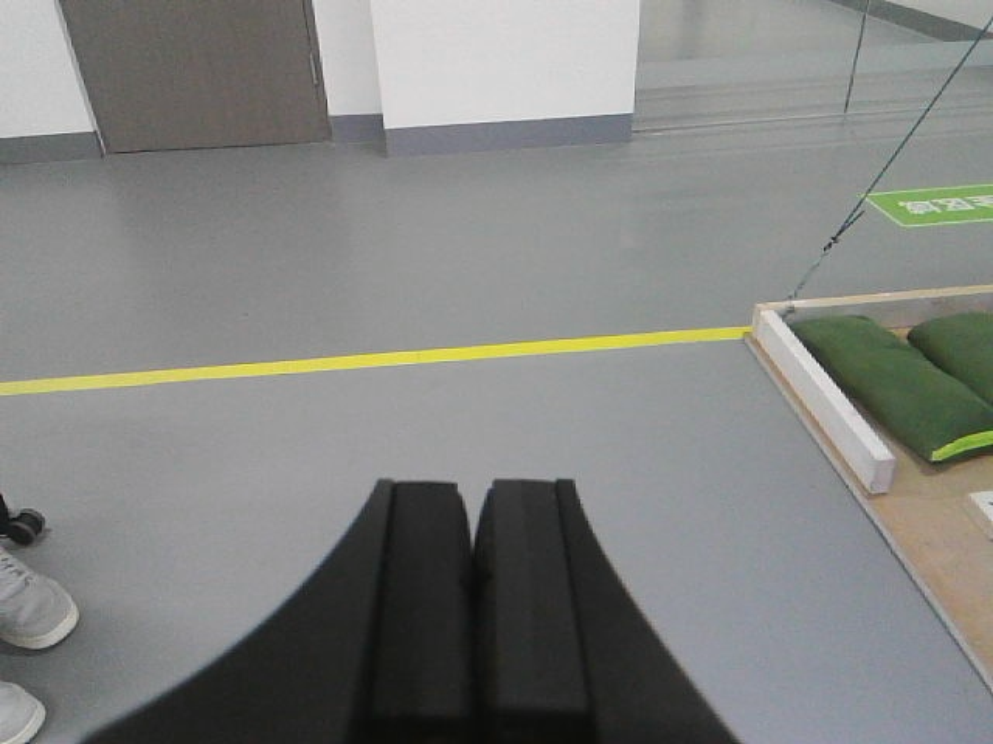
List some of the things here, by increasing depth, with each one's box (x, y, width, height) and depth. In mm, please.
- gray sneaker: [0, 547, 79, 102], 1142 mm
- wooden board: [748, 287, 245, 403], 1262 mm
- white wooden beam: [753, 308, 142, 186], 1283 mm
- green sandbag: [791, 316, 202, 146], 1366 mm
- green sandbag: [908, 312, 85, 91], 1540 mm
- green floor sign: [867, 184, 126, 44], 2338 mm
- brown door: [62, 0, 267, 152], 3006 mm

